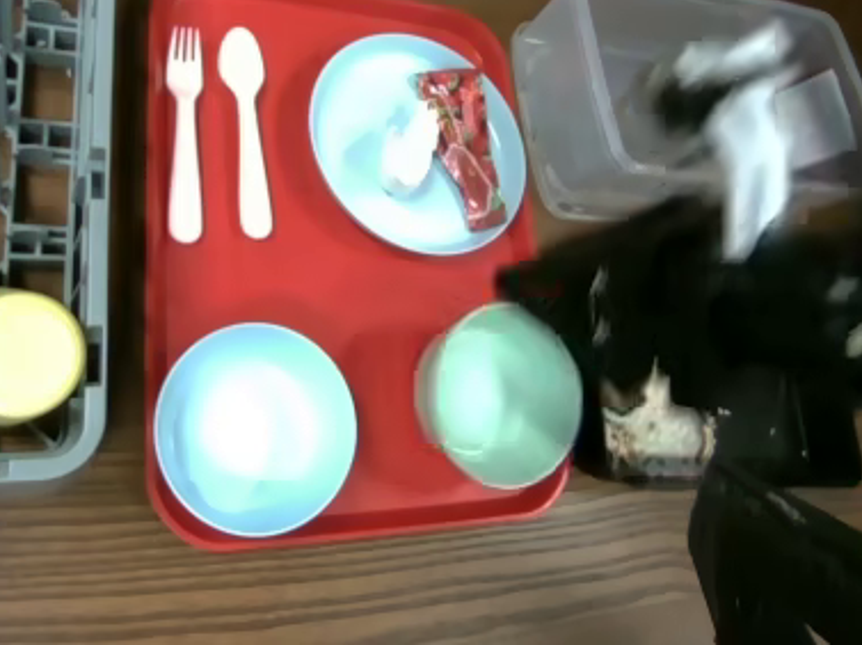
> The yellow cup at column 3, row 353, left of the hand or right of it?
left
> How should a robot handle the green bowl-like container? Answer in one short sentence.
Grip it gently by the rim and keep it level in case there is anything inside.
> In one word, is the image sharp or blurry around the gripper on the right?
Blurry
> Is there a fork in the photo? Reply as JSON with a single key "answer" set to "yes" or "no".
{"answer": "yes"}
